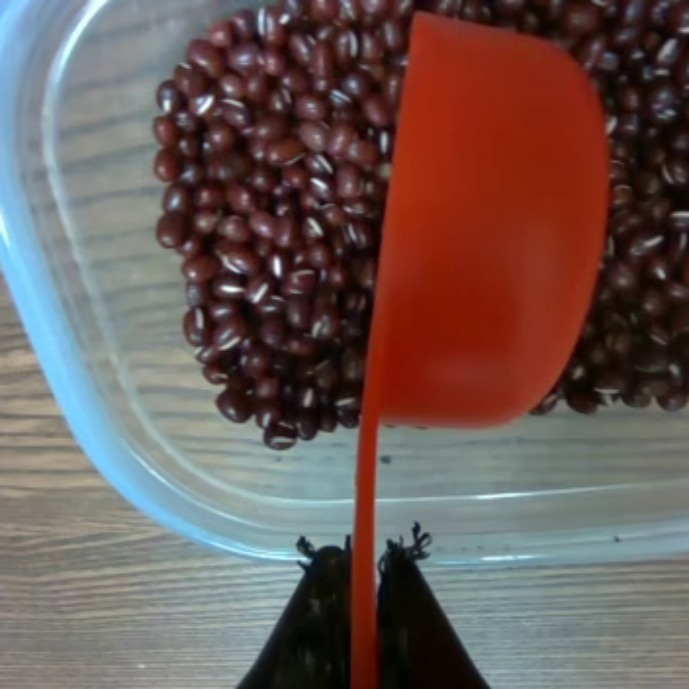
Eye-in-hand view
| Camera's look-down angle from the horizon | 64° |
